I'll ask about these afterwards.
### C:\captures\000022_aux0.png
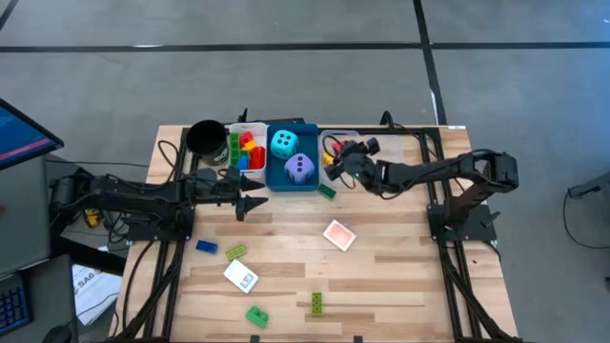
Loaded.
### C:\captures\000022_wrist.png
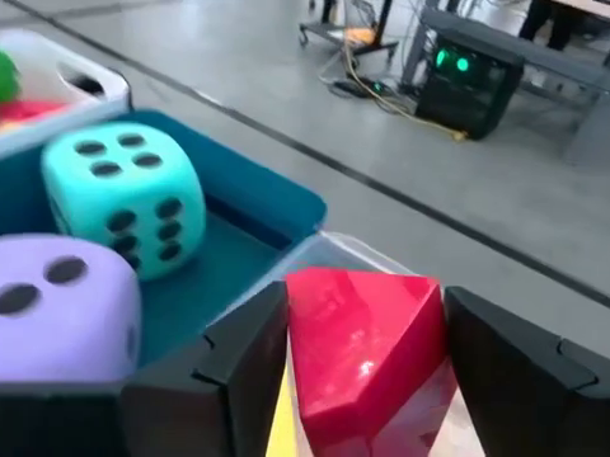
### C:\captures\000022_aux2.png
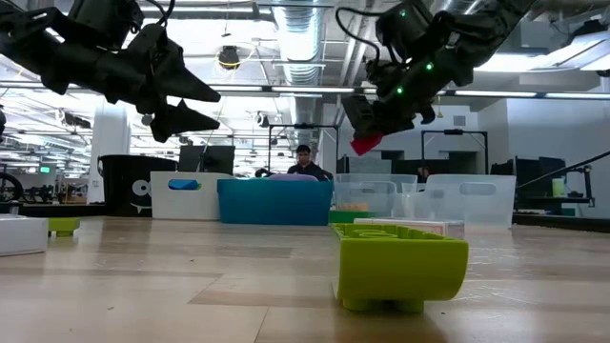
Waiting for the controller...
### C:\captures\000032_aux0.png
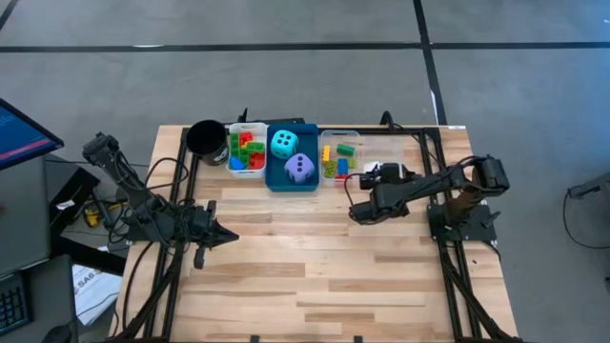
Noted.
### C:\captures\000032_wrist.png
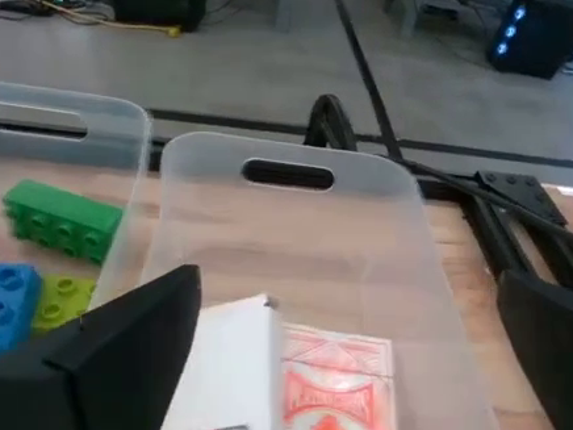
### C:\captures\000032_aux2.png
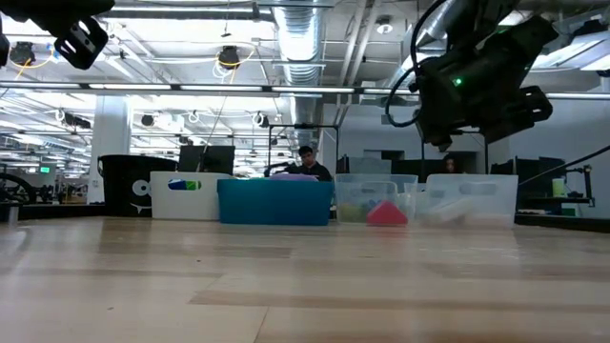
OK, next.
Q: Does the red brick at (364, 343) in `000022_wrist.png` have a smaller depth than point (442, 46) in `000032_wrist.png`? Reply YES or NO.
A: YES
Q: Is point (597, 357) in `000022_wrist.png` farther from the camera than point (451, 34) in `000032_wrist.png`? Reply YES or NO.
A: NO
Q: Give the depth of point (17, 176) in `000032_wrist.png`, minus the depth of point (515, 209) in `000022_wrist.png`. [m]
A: -1.756 metres
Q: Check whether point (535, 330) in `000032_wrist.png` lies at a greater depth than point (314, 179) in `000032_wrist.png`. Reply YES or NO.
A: NO
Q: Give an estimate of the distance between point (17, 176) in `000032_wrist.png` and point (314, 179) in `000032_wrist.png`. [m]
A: 0.210 metres
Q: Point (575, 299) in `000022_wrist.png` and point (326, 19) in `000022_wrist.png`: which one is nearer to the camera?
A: point (575, 299) in `000022_wrist.png`
